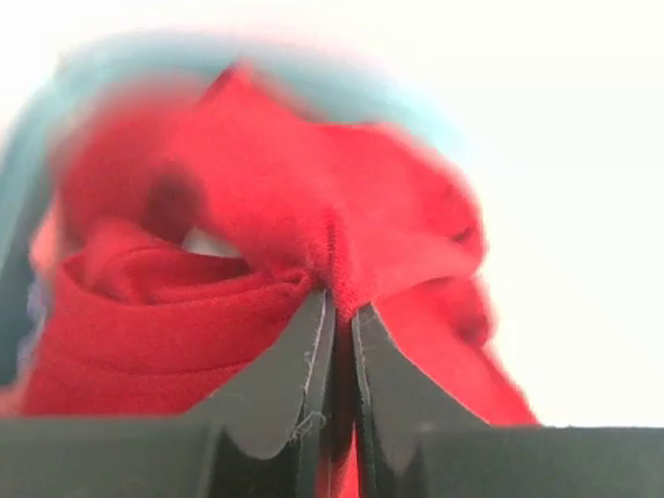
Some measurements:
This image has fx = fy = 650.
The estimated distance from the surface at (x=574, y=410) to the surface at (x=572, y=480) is 391 millimetres.
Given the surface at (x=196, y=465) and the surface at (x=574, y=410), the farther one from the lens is the surface at (x=574, y=410).
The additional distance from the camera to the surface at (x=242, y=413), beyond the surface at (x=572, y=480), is 50 millimetres.
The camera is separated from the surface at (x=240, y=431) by 74 millimetres.
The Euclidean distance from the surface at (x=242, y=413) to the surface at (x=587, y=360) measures 366 millimetres.
